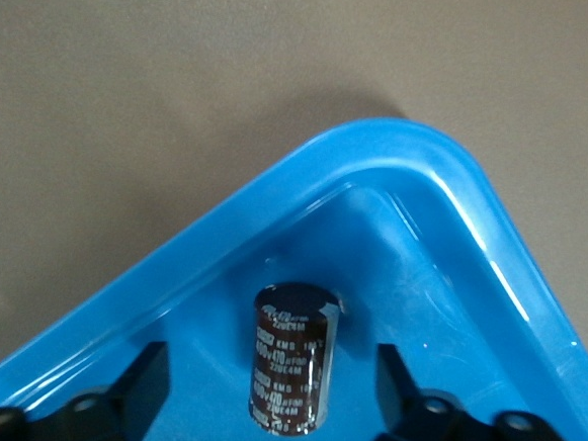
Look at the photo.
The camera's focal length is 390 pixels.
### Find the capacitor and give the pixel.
(290, 358)

